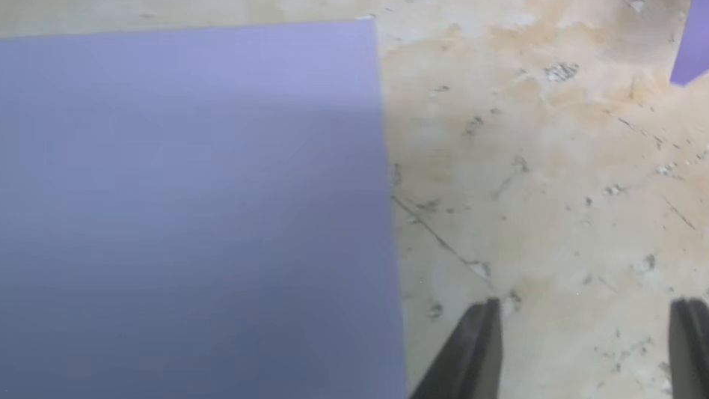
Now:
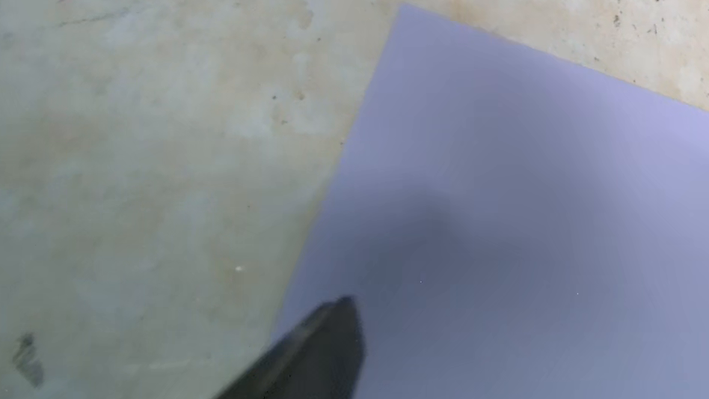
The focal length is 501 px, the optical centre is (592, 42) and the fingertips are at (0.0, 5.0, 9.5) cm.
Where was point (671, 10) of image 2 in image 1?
out of view
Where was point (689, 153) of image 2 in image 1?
[304, 79]
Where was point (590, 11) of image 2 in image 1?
out of view
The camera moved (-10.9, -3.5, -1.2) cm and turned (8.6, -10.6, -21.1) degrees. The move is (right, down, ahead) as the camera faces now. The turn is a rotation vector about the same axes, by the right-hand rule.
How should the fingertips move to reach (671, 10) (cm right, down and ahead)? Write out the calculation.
Same point in image 1: out of view, so can't triangulate
Depth by eye ≈ 22.8 cm
Right of the camera = (x − centre x) × depth ÷ focal length = (671 − 592) × 22.8 ÷ 501 = 3.6 cm
Down from the camera = (y − centre y) × depth ÷ focal length = (10 − 42) × 22.8 ÷ 501 = -1.5 cm
From the fingertips = (right, down, depth) − fingertips = (3.6, -1.5, 22.8) − (0.0, 5.0, 9.5) = (3.6, -6.5, 13.3) cm
Between the fingers? no
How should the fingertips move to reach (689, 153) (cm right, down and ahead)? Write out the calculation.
Same point in image 1: (304, 79)
Lens distortion: small
With the camera's turn undone = (304, 79) rotated by (-8.6, 10.6, 21.1) degrees = (406, 65)
Parallax in x = 406 − 689 = -283 px
Pixels from centre = 406 − 592 = -186 px
Depth = (focal length × move right − pixels from centre × move ahead) ÷ parallax = (501 × (-10.9) − (-186) × (-1.2)) ÷ (-283) = (-5460.9 − 223.2) ÷ (-283) = -5684.1 ÷ (-283) = 20.1 cm
Right of the camera ≈ 3.9 cm
Down from the camera ≈ 4.2 cm
From the fingertips = (right, down, depth) − fingertips = (3.9, 4.2, 20.1) − (0.0, 5.0, 9.5) = (3.9, -0.8, 10.6) cm
Between the fingers? no
